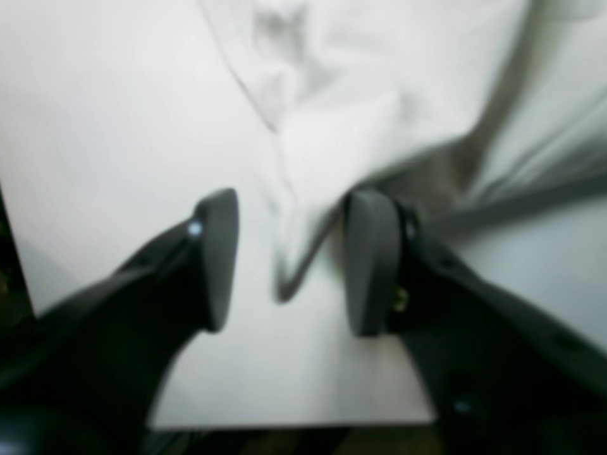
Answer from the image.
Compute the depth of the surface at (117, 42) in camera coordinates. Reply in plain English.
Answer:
The surface at (117, 42) lies at roughly 0.264 m from the camera.
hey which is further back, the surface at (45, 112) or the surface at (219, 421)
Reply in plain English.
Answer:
In terms of distance to the camera, between the surface at (45, 112) and the surface at (219, 421) the larger belongs to the surface at (45, 112).
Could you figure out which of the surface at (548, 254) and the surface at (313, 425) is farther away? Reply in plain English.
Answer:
Comparing the surface at (548, 254) with the surface at (313, 425), the object at greater depth is the surface at (313, 425).
